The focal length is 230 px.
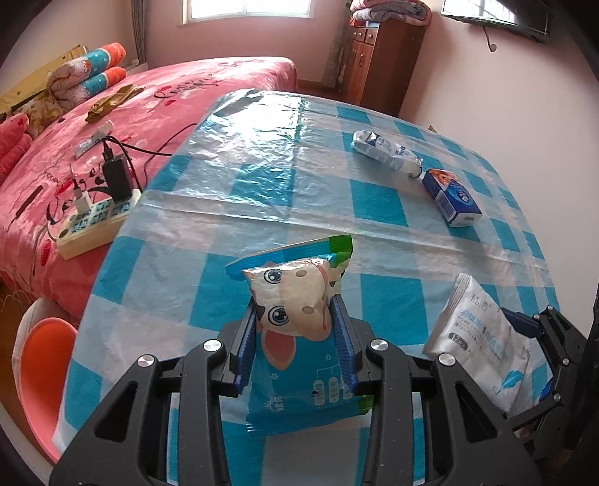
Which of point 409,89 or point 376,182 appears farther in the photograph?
point 409,89

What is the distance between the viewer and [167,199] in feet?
0.60

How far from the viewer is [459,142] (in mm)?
750

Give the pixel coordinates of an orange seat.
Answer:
(40, 359)

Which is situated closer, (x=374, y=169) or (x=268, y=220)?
(x=268, y=220)

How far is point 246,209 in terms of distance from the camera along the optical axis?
0.616ft

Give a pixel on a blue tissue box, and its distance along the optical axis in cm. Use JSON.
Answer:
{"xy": [451, 199], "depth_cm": 20.4}

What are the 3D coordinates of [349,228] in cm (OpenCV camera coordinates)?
(4.5, -1.3, 19.0)

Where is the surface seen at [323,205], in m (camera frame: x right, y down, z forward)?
(0.024, -0.035, 0.202)

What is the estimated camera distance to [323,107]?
34.2 centimetres

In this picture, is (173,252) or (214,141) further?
(214,141)

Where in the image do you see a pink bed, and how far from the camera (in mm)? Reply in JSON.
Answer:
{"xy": [149, 97], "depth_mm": 640}

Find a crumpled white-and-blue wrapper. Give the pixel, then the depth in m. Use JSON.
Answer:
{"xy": [385, 151], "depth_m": 0.239}

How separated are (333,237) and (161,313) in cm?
12.1

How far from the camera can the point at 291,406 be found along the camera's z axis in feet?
0.29

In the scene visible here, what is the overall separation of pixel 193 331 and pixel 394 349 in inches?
4.50

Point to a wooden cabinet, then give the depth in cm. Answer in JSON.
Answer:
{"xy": [381, 63], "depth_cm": 106.2}

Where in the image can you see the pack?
[483,343]

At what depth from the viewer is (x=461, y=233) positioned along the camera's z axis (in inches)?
8.32

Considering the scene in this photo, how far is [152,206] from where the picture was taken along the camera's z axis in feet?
0.57

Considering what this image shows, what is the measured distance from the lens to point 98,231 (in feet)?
0.79

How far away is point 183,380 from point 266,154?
0.748ft

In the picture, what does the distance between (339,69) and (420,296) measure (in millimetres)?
2553
